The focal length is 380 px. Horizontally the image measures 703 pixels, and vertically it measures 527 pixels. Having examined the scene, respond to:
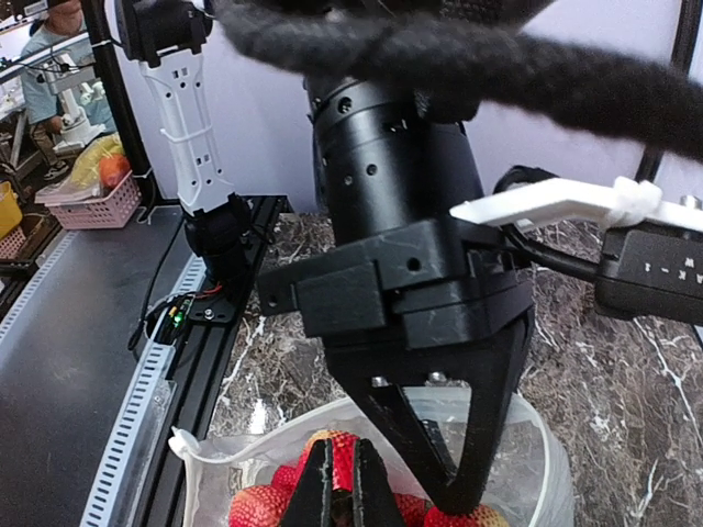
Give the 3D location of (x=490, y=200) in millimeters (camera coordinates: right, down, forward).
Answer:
(40, -17, 94)

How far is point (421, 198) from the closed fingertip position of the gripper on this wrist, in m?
0.077

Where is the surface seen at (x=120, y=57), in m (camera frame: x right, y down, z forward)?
(-0.396, -0.370, 0.524)

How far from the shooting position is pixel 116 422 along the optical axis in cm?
38.2

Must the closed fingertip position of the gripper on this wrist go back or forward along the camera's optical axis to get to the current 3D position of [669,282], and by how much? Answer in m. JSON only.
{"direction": "back", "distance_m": 0.024}

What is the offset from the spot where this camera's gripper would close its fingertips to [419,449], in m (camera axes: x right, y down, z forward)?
(0.028, 0.016, 0.030)

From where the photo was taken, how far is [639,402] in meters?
0.352

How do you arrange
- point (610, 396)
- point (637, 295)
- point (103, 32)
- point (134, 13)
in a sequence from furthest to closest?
point (103, 32) → point (610, 396) → point (134, 13) → point (637, 295)

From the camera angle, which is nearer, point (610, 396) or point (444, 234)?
point (444, 234)

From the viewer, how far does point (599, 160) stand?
0.586 metres

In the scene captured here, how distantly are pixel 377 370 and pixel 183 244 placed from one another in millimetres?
593

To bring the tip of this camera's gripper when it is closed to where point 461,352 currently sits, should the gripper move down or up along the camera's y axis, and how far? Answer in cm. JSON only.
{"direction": "up", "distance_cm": 2.7}

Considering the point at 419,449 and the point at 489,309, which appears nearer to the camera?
the point at 489,309

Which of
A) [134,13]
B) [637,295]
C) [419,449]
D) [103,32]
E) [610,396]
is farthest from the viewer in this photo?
[103,32]

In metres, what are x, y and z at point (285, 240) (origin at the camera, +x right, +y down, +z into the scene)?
(-0.094, -0.039, 0.621)

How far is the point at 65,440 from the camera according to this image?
356 mm

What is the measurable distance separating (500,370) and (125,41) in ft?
1.339

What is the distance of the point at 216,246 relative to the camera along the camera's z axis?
18.73 inches

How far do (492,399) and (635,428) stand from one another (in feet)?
1.379

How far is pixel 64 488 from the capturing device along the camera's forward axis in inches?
12.20

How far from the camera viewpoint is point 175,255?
1.991 feet

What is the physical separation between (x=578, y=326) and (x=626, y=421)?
0.153 meters

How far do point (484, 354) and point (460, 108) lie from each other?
67 millimetres

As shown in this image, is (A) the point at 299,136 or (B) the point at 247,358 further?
(A) the point at 299,136

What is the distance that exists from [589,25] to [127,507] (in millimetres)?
916

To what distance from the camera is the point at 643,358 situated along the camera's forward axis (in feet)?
1.302

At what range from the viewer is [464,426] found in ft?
0.403
